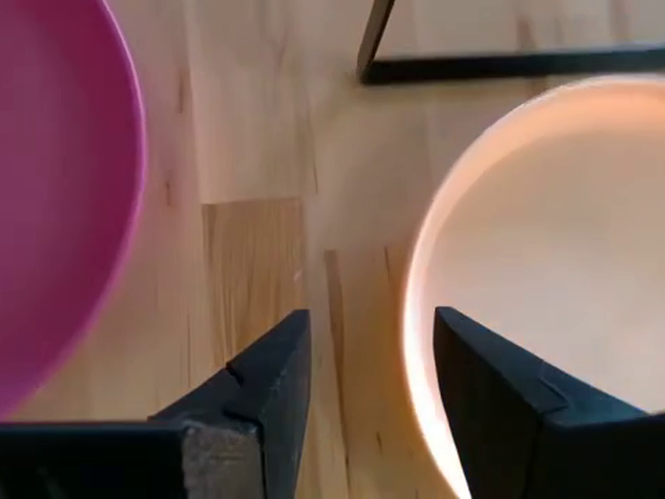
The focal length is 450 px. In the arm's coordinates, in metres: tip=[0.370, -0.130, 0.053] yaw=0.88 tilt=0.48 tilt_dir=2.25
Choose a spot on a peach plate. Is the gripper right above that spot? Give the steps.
Peach plate: at (588, 264)
Spot straight below the gripper: (343, 317)
Offset right in the picture ≈ 0.102 m
Offset up in the picture ≈ 0.021 m
Picture right, in the arm's axes = (cos(yaw), sin(yaw)) = (cos(0.88), sin(0.88)) = (0.637, 0.771)
Picture up, in the arm's axes = (-sin(yaw), cos(yaw)) = (-0.771, 0.637)
Move = offset right × picture right + offset up × picture up = 0.102 × (0.637, 0.771) + 0.021 × (-0.771, 0.637) = (0.049, 0.092) m
Goal = tip + move = (0.370, -0.130) + (0.049, 0.092) = (0.419, -0.038) m
Distance to move = √(0.049² + 0.092²) = 0.104 m
Lined up (within 0.02 m)? 0.104 ≥ 0.02, so no
